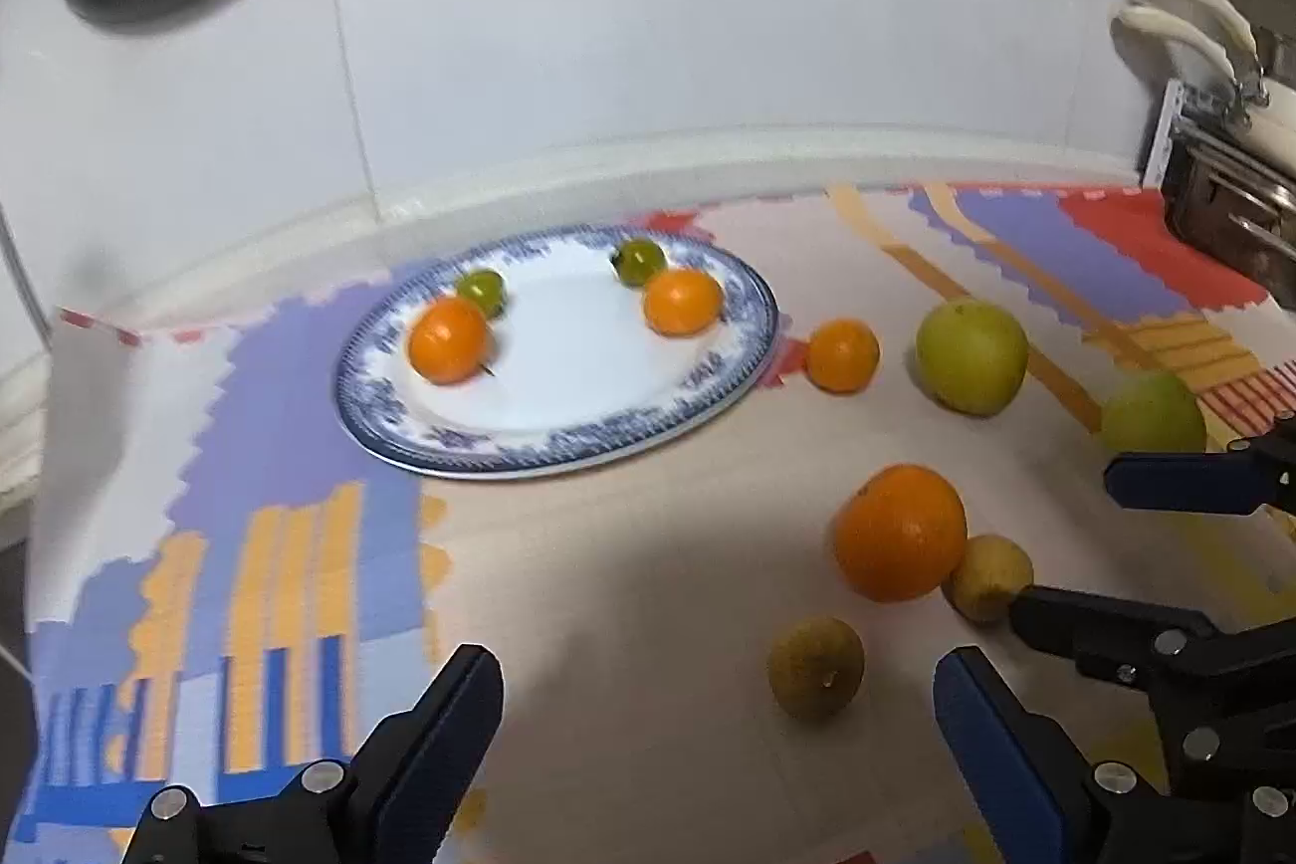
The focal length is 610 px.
Would you say the orange at (899, 540) or the blue-rimmed plate at (583, 383) is farther from the camera? Answer in JSON.

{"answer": "blue-rimmed plate"}

width of the orange at (899, 540) in cm? Answer in JSON.

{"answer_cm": 4.1}

How far is the blue-rimmed plate at (583, 383) to the orange at (899, 540) in cm? Answer in JSON.

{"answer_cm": 15.6}

